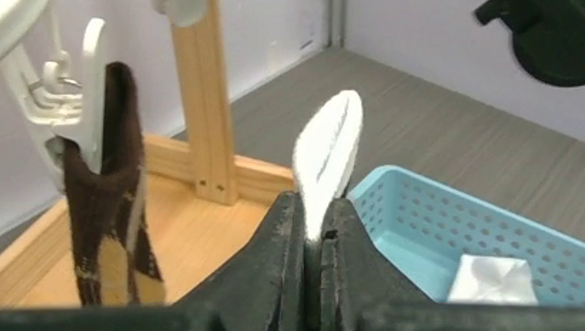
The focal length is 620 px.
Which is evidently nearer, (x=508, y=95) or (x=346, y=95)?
(x=346, y=95)

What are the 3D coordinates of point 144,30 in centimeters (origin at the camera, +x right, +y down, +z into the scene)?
(-17.7, -16.3, 74.5)

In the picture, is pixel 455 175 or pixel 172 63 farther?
pixel 172 63

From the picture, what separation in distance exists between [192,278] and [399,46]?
514 mm

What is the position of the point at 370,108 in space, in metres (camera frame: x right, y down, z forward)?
(0.110, -0.080, 0.855)

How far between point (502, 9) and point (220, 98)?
0.365m

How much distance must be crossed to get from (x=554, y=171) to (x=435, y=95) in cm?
20.9

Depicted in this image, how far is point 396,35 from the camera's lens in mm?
939

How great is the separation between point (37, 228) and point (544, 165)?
1.885ft

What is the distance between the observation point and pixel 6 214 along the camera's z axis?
0.705 m

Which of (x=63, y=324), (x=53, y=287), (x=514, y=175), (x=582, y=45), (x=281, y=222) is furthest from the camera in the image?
(x=514, y=175)

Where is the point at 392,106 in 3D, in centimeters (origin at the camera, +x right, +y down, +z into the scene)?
(14.1, -8.3, 85.9)

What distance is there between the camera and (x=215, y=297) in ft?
0.282

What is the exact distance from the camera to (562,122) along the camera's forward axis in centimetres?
81.2

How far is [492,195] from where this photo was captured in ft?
2.326

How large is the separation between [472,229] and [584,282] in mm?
108

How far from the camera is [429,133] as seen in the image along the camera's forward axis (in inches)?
31.79

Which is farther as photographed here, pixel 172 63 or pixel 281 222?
pixel 172 63

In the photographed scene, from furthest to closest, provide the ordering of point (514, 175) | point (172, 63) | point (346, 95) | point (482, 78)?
point (482, 78) > point (172, 63) > point (514, 175) > point (346, 95)

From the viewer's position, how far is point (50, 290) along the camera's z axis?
1.989 feet

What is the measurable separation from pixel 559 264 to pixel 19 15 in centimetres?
52.8

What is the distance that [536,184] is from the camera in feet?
2.371

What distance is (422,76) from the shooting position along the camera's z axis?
3.054ft
